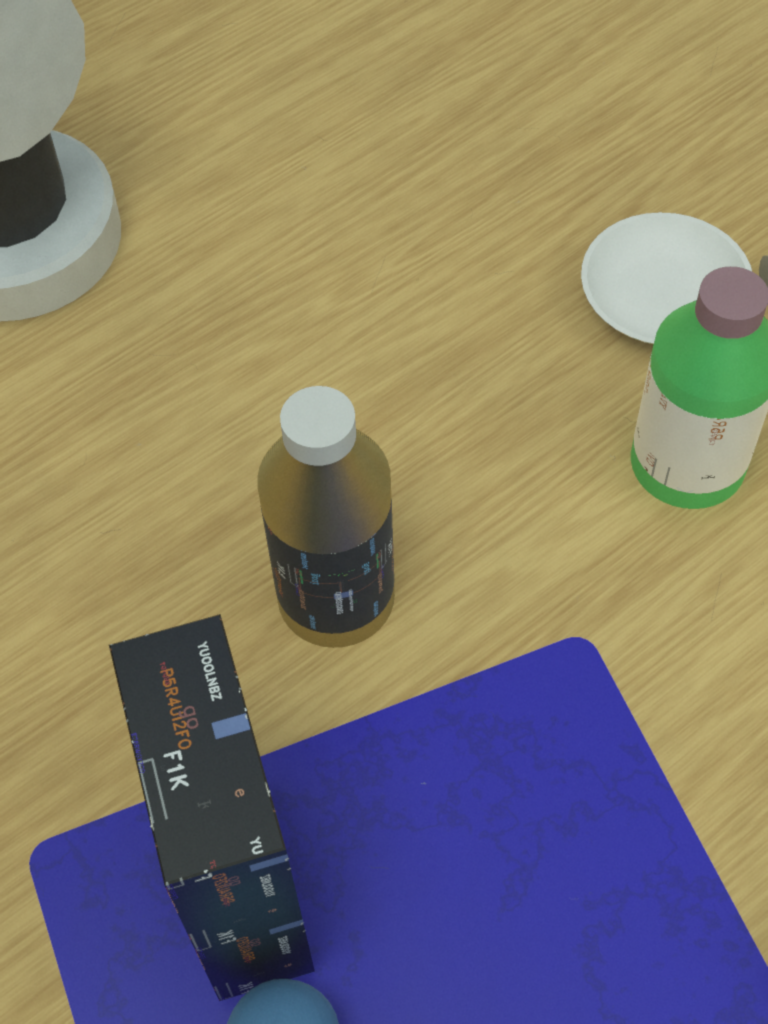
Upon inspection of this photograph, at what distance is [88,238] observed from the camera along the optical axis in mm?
814

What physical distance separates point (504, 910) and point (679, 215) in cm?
39.6

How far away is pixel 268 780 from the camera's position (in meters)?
0.687

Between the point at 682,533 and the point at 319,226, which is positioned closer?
the point at 682,533

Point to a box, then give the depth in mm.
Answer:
(211,806), 514 mm

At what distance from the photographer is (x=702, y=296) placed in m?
0.658

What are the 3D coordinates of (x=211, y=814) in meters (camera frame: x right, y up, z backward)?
(-0.058, -0.102, -0.512)

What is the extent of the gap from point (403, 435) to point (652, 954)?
28.7cm

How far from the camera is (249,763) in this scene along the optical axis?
0.521 m

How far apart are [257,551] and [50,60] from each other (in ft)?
0.839

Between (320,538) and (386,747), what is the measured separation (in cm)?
11.8

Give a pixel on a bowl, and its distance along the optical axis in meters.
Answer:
(652, 269), 0.832 meters

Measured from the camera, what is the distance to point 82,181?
32.82 inches

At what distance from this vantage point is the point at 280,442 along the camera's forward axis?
2.070 ft

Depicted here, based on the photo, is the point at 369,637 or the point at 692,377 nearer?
the point at 692,377

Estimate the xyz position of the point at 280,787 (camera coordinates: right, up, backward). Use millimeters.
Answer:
(-47, -125, -685)

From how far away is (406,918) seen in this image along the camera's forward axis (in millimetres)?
653

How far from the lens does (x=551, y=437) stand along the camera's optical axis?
2.563 ft

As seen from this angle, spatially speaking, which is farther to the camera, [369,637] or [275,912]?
[369,637]
